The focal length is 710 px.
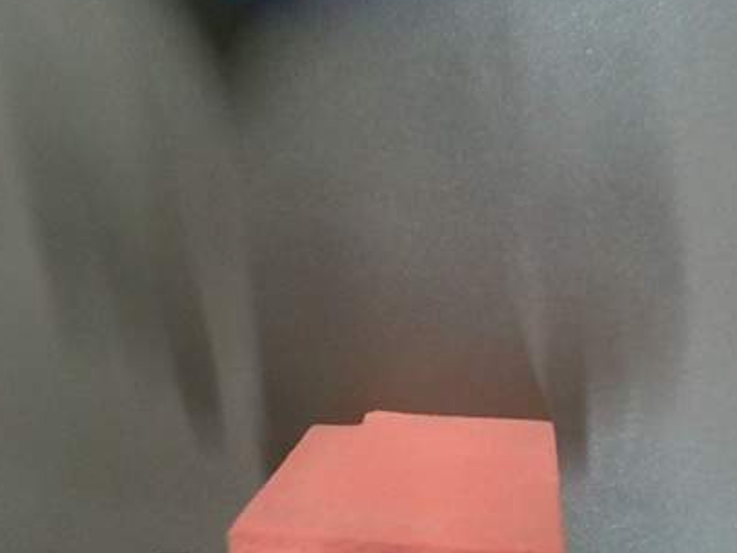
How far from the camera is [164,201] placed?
183mm

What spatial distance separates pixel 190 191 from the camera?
181 millimetres

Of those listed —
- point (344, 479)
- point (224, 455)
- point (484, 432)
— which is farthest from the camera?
point (224, 455)

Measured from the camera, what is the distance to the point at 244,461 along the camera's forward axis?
190 millimetres

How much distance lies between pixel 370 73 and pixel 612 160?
0.059m

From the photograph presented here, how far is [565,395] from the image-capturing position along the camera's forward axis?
17.0 centimetres

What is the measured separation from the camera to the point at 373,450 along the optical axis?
0.158m

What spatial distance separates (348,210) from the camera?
174 mm

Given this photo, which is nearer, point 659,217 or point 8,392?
point 659,217

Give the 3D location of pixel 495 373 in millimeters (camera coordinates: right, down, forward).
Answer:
(32, 24, 173)

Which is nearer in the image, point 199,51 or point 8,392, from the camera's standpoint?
point 199,51

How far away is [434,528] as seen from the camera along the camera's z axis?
0.122 metres

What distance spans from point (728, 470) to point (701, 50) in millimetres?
101

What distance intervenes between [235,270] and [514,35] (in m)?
0.087

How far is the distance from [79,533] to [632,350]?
0.528ft

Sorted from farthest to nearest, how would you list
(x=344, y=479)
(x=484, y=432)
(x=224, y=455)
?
(x=224, y=455), (x=484, y=432), (x=344, y=479)

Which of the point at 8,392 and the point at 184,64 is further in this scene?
the point at 8,392

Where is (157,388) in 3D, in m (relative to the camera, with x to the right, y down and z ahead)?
(-0.055, 0.030, 0.192)

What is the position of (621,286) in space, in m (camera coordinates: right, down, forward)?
(0.060, 0.002, 0.163)

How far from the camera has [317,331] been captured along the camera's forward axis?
18.0 centimetres

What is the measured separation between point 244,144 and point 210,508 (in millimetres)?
98

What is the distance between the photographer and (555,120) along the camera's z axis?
161 millimetres

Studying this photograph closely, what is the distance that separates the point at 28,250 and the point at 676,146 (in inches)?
6.41
